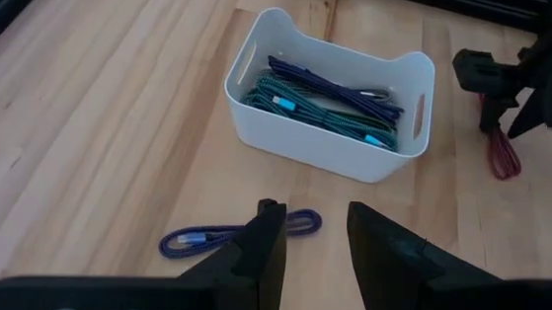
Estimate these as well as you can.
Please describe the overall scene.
A white bin holding dark blue and green bundled cables sits on a wooden surface. A dark blue bundled cable lies in front of it, near the black gripper at the bottom of the view. At the right, another black gripper is positioned at a dark red bundled cable.

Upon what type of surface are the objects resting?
A light wooden surface.

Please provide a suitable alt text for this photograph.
Robot grippers handle bundled cables near a white bin containing more cables.

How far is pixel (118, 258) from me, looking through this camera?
28.2 cm

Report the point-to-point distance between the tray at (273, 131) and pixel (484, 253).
25.2 cm

